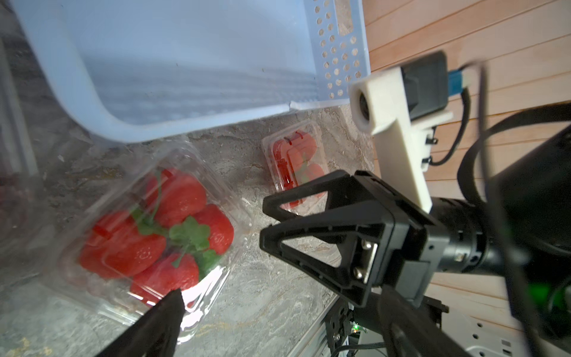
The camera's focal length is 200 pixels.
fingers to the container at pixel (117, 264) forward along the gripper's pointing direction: 0.8 inches
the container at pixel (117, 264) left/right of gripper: left
